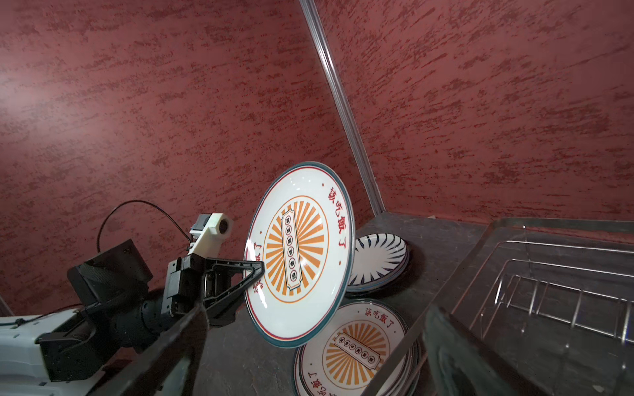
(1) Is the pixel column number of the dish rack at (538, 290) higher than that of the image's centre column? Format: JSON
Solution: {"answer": "yes"}
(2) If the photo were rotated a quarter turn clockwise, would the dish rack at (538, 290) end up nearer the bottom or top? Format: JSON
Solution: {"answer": "bottom"}
